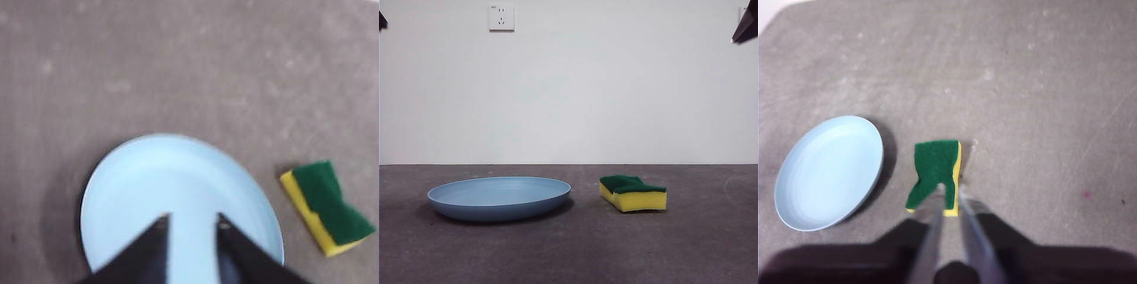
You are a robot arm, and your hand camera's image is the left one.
How wide does the hand have to open to take the sponge at <330, 209>? Use centimeters. Tell me briefly.
Answer: That'd be about 5.6 cm.
Okay, and how long is the sponge at <330, 209>? Use centimeters. Tell me briefly.
Answer: That's around 10.8 cm.
Give me the depth of the sponge at <330, 209>. Use centimeters. Tell me briefly.
Answer: The sponge at <330, 209> sits about 48.0 cm away.
What's the camera depth reading for the plate at <169, 180>? Use centimeters. Tell me briefly.
Answer: Its depth is about 42.8 cm.
